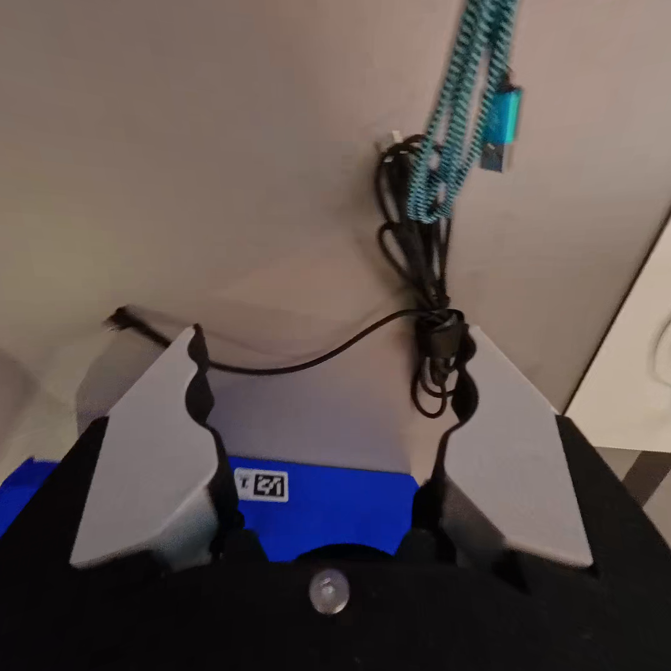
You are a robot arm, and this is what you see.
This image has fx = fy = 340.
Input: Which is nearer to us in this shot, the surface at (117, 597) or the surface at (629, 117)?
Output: The surface at (117, 597).
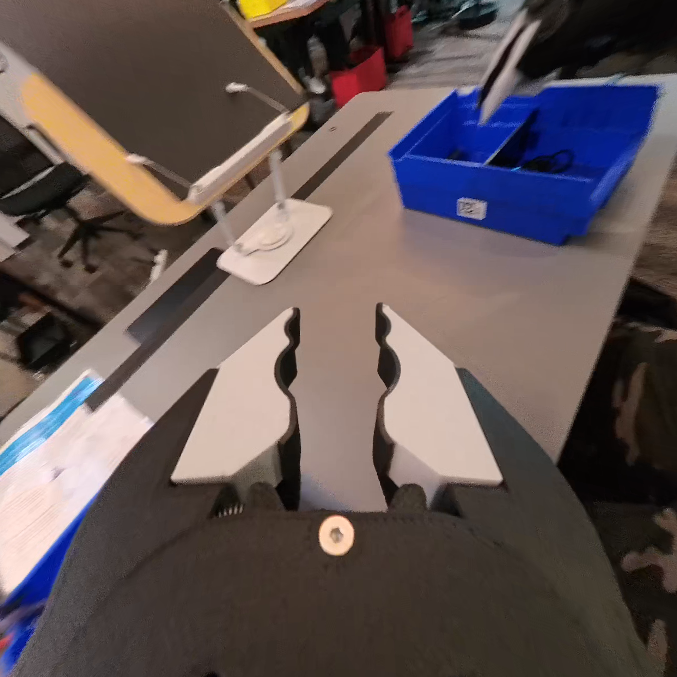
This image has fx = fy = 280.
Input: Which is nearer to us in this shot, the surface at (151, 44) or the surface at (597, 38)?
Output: The surface at (597, 38).
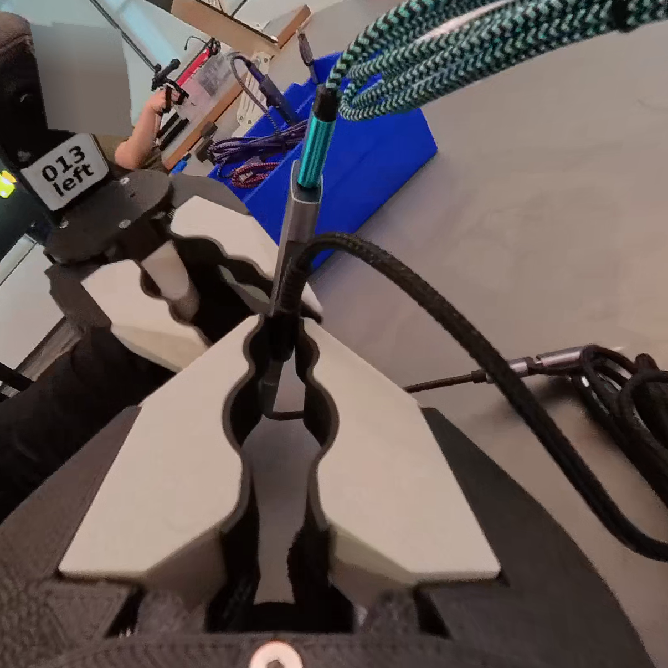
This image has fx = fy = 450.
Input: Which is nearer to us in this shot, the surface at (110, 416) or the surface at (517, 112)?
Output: The surface at (110, 416).
